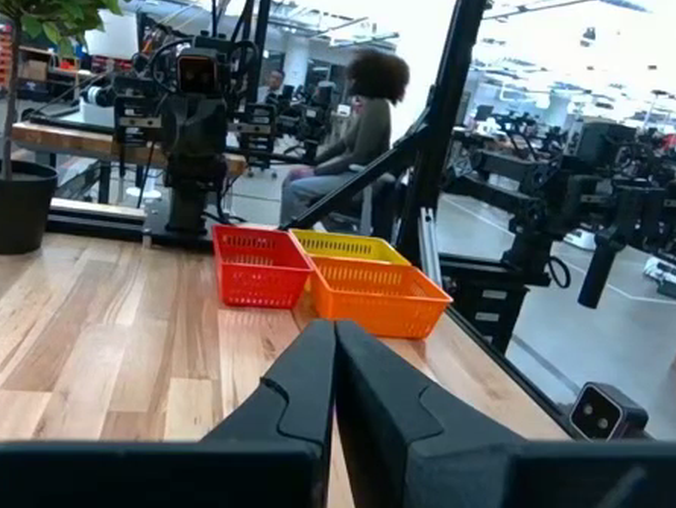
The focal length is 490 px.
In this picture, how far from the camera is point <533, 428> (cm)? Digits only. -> 47.4
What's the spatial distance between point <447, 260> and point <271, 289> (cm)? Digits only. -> 41.9
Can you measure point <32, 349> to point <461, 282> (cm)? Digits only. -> 68.2
